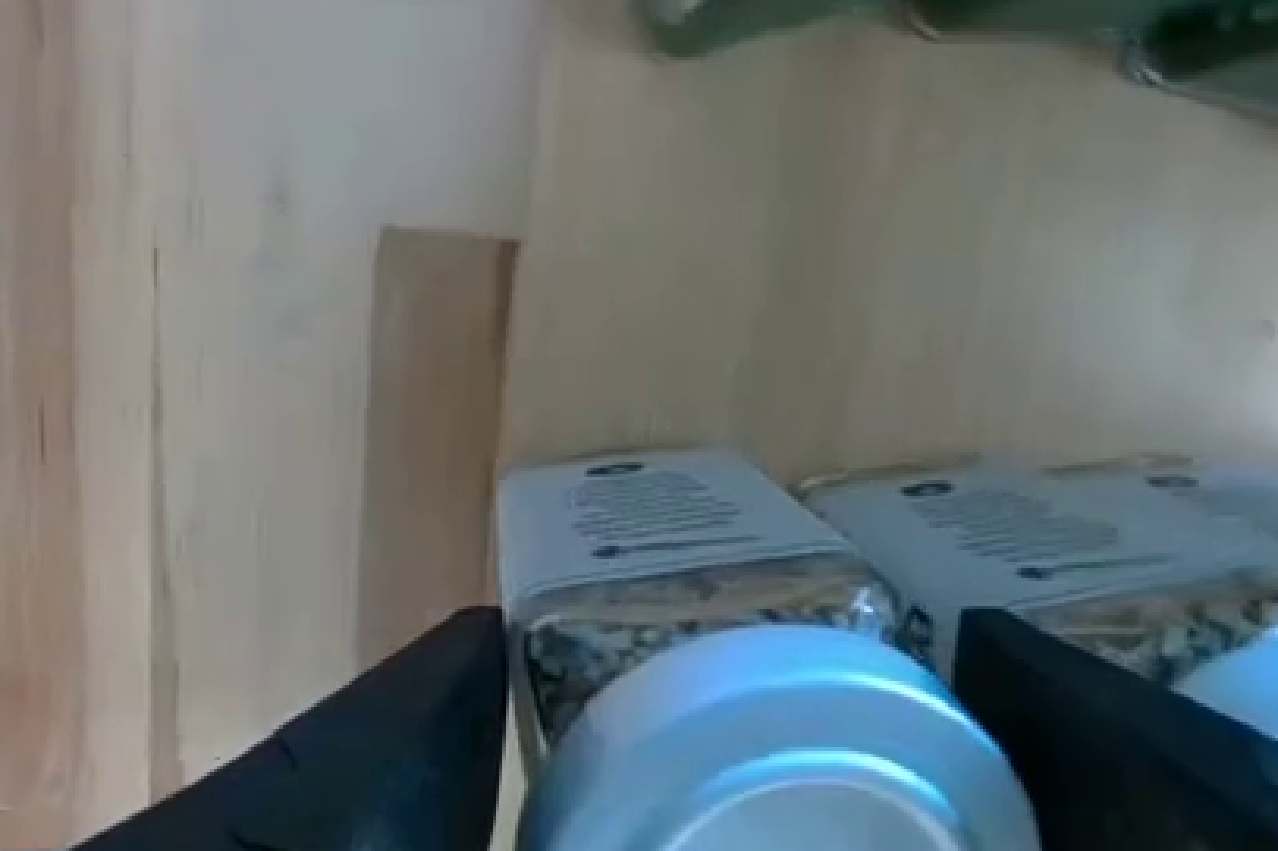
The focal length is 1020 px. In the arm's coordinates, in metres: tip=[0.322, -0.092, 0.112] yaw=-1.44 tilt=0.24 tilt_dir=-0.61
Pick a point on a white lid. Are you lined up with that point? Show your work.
White lid: pixel (563, 802)
Where the gripper would land: (740, 645)
Gap right in the image ≈ -0.021 m
Gap up in the image ≈ -0.002 m
Image right, in the arm's axes = (cos(yaw), sin(yaw)) = (cos(-1.44), sin(-1.44)) = (0.130, -0.991)
Image up, in the arm's axes = (-sin(yaw), cos(yaw)) = (0.991, 0.130)
Move = gap right × image right + gap up × image up = -0.021 × (0.130, -0.991) + (-0.002) × (0.991, 0.130) = (-0.005, 0.021) m
Target = tip + move = (0.322, -0.092) + (-0.005, 0.021) = (0.317, -0.071) m
Length of the move = √((-0.005)² + 0.021²) = 0.022 m
Lined up (within 0.02 m)? 0.022 ≥ 0.02, so no
